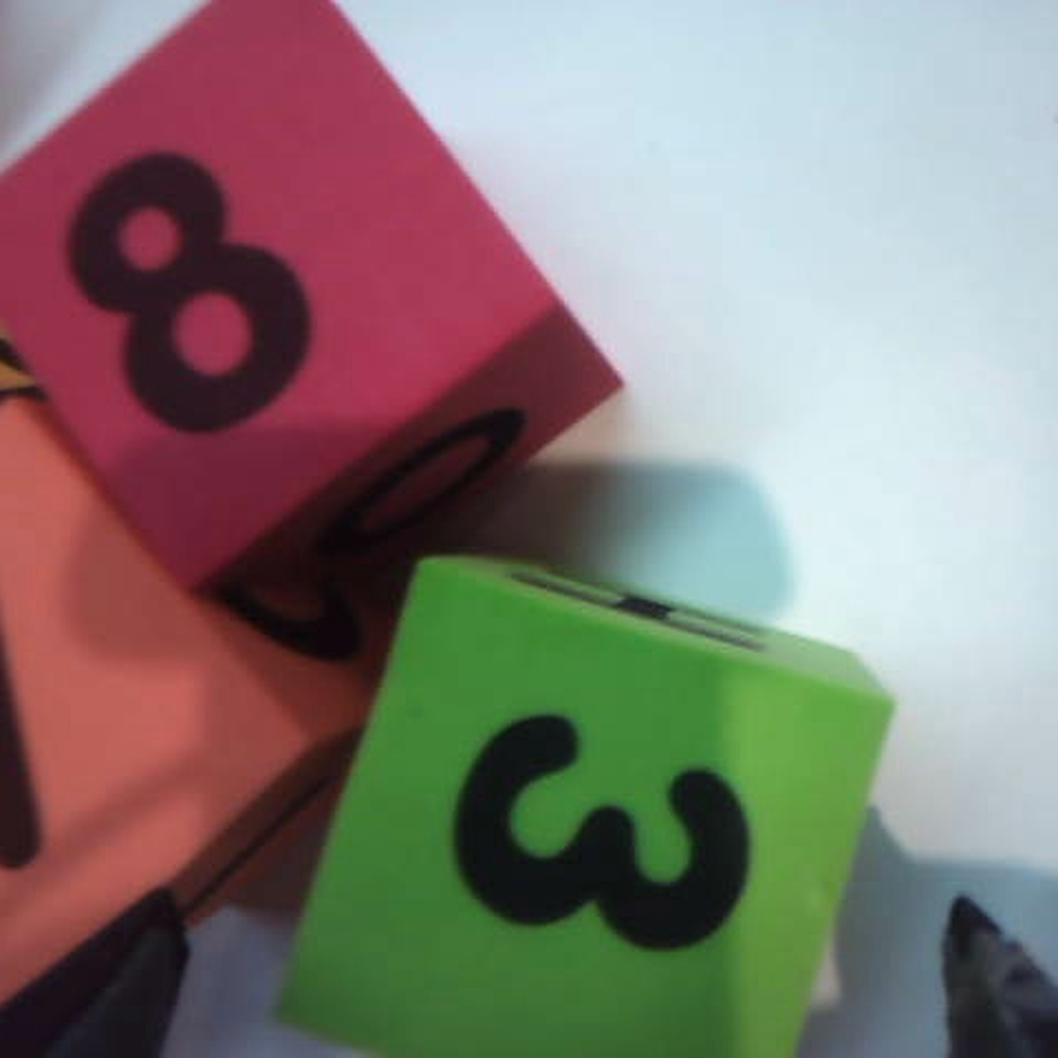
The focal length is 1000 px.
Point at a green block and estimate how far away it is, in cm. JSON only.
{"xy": [598, 825], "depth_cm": 9.9}
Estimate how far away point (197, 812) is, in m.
0.103
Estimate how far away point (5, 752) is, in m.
0.105
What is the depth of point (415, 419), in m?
0.104
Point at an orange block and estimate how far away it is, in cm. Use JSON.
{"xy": [128, 739], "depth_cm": 10.4}
